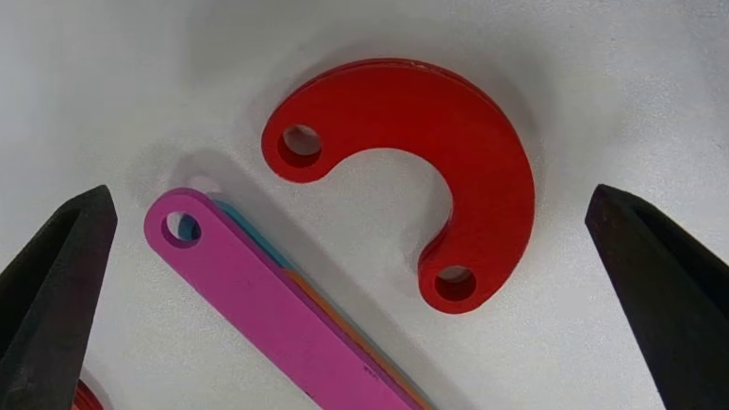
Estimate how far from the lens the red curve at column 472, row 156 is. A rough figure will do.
5 inches

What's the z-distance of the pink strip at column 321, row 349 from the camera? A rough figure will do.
6 inches

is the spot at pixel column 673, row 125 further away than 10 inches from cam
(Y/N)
N

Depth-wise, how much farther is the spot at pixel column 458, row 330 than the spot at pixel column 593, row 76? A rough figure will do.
1 inch

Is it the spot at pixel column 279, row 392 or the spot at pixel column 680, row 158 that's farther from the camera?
the spot at pixel column 279, row 392

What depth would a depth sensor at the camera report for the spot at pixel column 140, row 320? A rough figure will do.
7 inches

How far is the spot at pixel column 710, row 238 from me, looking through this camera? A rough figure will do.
6 inches

